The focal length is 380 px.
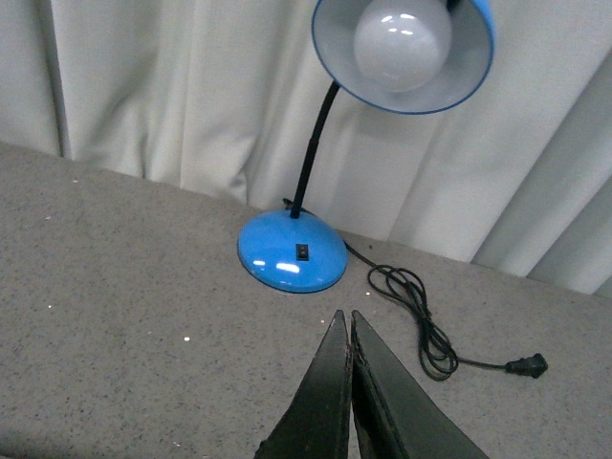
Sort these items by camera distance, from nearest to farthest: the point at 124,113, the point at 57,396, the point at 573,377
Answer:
the point at 57,396, the point at 573,377, the point at 124,113

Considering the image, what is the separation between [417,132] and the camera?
0.46m

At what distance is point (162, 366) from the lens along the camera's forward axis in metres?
0.34

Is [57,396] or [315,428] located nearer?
[315,428]

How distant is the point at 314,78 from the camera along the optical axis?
43.7 centimetres

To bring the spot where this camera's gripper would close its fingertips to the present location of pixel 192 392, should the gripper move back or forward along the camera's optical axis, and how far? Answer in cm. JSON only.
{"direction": "forward", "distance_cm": 23.2}

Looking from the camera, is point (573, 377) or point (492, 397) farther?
point (573, 377)

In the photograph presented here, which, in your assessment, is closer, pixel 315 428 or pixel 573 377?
pixel 315 428

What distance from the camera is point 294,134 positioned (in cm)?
48.5

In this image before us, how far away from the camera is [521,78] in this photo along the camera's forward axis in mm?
413

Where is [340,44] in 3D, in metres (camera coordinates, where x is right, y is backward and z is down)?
(0.024, -0.267, -0.134)

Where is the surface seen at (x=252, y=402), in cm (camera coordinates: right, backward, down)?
(-4.8, -33.7, 15.0)

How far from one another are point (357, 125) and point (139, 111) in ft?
1.01

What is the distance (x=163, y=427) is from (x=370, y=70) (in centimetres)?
31.2

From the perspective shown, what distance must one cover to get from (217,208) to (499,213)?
1.269 ft

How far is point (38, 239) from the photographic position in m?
0.43

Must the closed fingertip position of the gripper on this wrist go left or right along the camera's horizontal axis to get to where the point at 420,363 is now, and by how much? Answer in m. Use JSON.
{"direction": "right", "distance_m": 0.115}

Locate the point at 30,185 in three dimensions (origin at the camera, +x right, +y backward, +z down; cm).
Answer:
(-35.9, -49.0, -6.4)

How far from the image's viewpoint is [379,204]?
53.0 centimetres

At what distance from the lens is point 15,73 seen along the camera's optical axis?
0.47 meters

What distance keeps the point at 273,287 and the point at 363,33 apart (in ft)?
0.96

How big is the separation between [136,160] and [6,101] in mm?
172

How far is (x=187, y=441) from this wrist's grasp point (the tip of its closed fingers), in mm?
268

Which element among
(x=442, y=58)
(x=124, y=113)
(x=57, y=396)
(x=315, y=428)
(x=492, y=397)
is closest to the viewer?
(x=315, y=428)

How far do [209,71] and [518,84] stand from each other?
0.34m

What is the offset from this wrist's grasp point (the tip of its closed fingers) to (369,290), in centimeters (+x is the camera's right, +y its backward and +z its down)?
(7.2, -37.9, 4.8)

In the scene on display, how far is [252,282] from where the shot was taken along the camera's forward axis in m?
0.45
